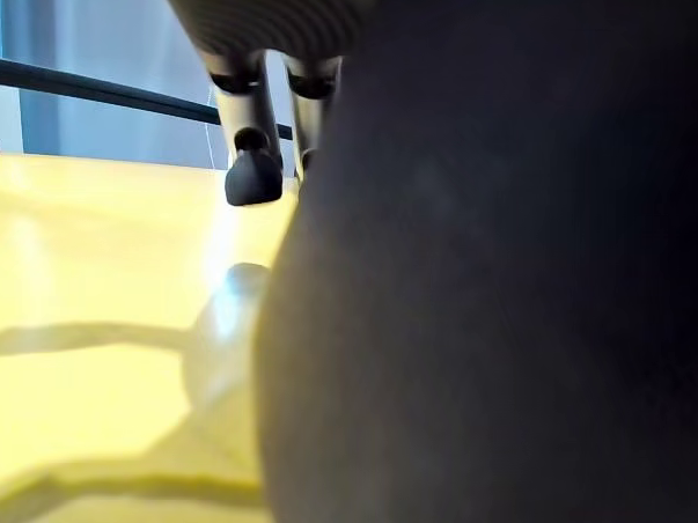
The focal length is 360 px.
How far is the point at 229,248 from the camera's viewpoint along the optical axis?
0.109 m

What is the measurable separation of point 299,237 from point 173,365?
1.67 inches

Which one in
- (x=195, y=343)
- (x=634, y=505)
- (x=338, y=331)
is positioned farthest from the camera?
(x=195, y=343)

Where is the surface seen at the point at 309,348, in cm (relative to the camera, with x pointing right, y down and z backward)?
(-0.7, 1.5, -6.1)

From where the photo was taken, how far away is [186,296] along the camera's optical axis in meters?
0.092

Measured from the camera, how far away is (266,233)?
113 mm

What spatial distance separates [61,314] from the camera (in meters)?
0.082

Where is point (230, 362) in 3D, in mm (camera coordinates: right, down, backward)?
(-26, 22, -77)

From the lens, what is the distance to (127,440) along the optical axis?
0.062m

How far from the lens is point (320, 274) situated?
6.3 centimetres

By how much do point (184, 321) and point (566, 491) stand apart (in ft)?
0.264

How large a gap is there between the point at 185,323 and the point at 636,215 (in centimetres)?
8.7

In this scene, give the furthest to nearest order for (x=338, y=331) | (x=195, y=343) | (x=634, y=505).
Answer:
1. (x=195, y=343)
2. (x=338, y=331)
3. (x=634, y=505)

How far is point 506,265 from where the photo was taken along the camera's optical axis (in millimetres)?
56

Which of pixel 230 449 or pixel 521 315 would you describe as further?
pixel 230 449

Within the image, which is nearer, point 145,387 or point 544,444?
point 544,444

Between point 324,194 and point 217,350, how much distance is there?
44 millimetres

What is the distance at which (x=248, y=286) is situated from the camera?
3.87 inches

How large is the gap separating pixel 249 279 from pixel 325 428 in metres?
0.056

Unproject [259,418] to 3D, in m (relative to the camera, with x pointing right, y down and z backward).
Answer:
(-0.017, 0.030, -0.067)

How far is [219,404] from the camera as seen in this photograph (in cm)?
7.0

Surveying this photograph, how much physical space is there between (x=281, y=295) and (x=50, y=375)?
4.9cm

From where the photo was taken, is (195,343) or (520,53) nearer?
(520,53)
